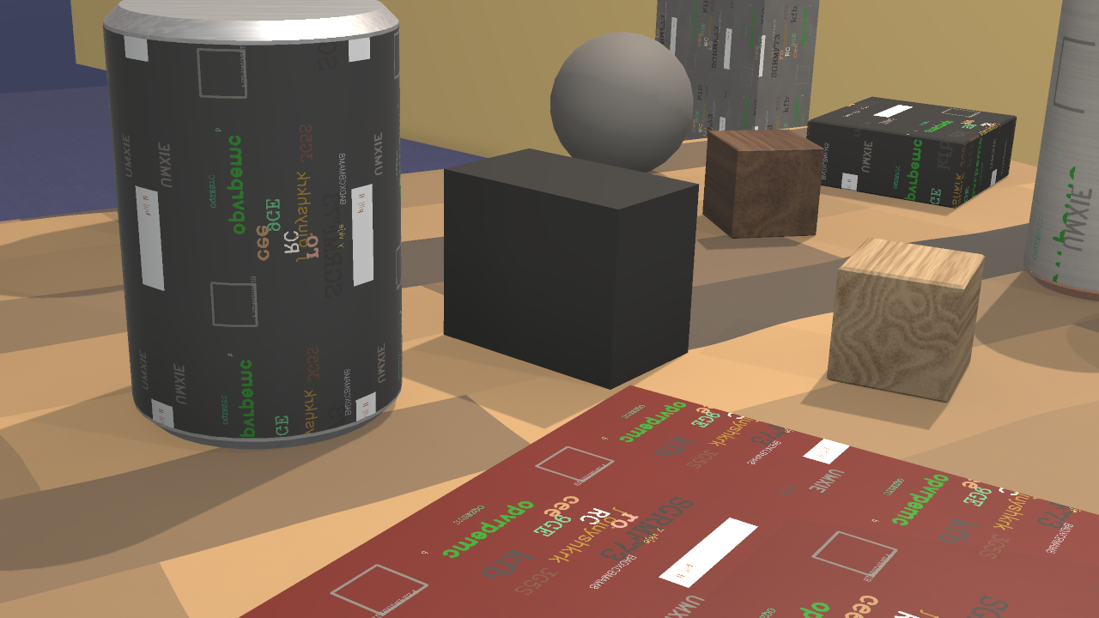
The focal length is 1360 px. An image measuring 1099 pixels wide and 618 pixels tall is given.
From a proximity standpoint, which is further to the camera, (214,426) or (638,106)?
(638,106)

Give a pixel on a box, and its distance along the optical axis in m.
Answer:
[913, 150], 0.607 m

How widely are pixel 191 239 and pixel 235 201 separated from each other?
0.016m

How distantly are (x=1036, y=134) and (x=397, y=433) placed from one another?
2.653 m

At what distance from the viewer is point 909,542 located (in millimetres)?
267

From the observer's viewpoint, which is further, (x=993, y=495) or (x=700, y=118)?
(x=700, y=118)

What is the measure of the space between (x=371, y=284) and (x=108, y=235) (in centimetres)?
21.8

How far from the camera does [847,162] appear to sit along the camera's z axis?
0.627 m

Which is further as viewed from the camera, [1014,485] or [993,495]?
[1014,485]

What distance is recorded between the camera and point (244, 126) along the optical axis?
32.1cm

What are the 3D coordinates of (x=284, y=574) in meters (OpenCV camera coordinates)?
(-0.058, 0.058, 0.295)

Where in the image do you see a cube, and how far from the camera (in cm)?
[905, 318], 39.3 cm

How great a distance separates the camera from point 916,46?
2.899 m

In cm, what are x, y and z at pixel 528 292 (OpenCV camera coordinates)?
(-0.6, -0.5, 40.9)

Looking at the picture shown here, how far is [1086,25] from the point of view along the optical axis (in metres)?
0.464

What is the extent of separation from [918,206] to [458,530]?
0.396m

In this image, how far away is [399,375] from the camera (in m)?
0.379

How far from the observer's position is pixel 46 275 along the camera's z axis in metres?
0.481

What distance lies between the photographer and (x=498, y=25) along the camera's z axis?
3652 mm
